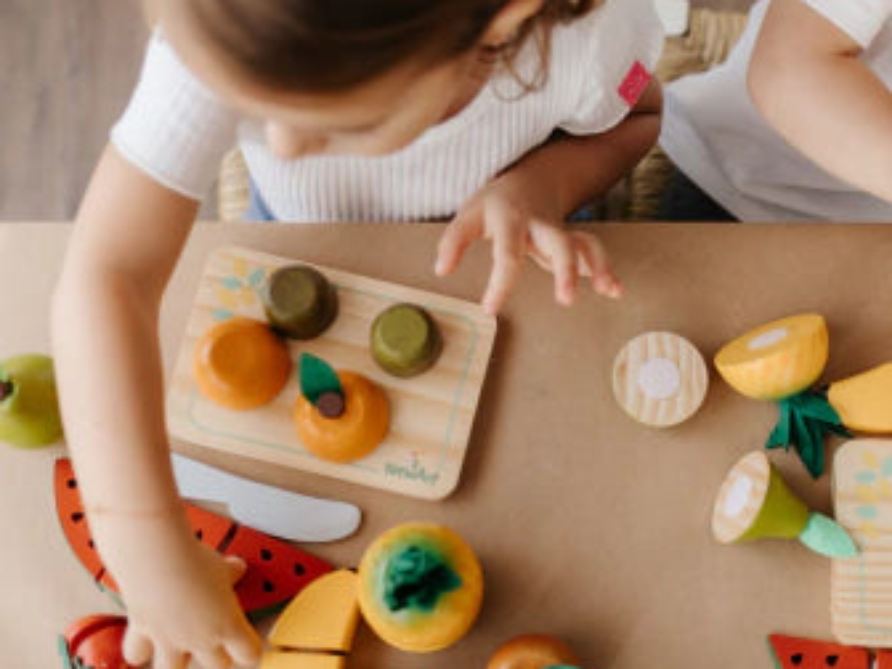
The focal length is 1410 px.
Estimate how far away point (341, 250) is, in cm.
84.8
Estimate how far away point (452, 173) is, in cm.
92.5
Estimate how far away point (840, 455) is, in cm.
83.1
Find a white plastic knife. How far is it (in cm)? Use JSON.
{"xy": [266, 503], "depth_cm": 81.3}
